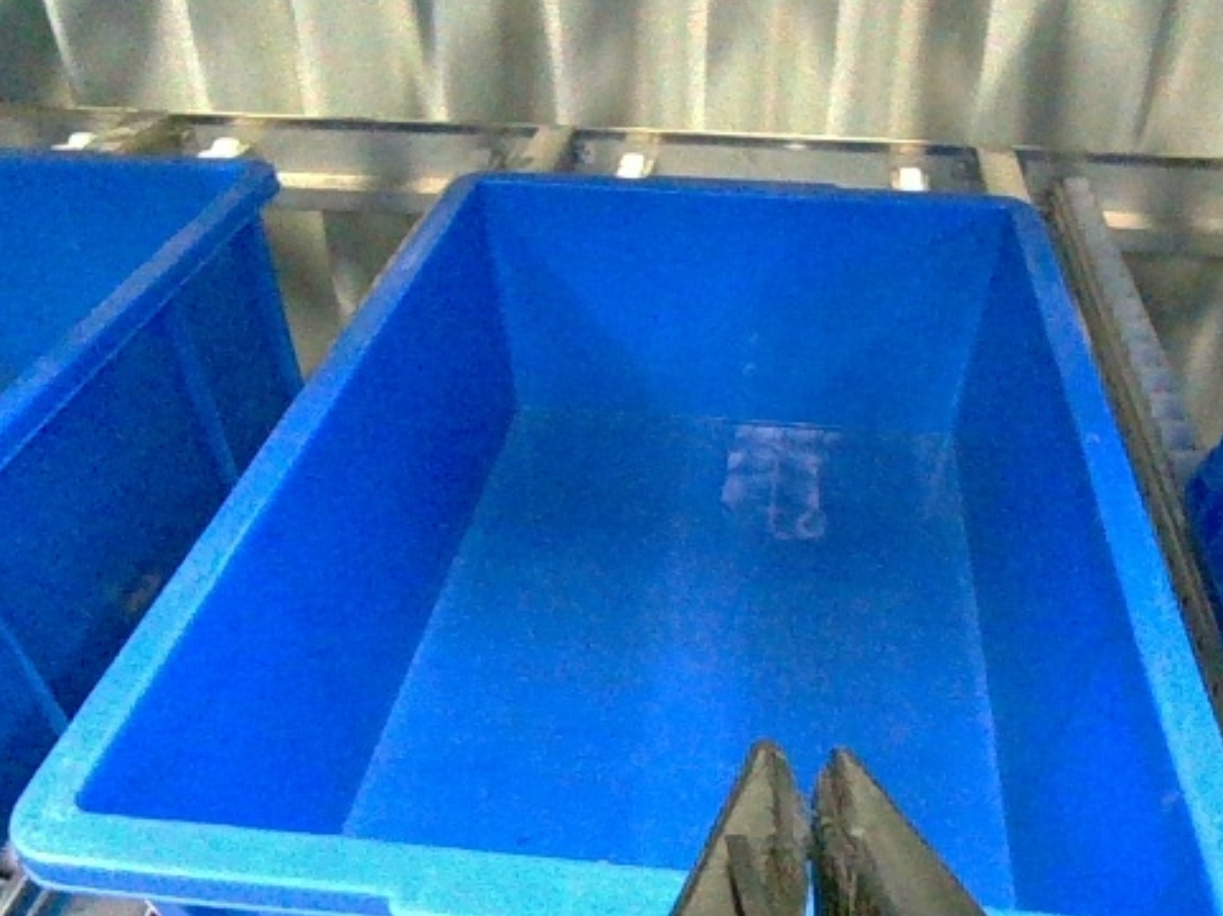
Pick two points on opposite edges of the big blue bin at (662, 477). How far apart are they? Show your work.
Physical span ~ 37.3 cm
Edge pixels: (124, 655), (1163, 571)
Span in the image = sqrt((1163 - 124)**2 + (655 - 571)**2) = 1042 px
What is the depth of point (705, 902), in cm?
7.5
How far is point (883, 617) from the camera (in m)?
0.589
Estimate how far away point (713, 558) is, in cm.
62.9
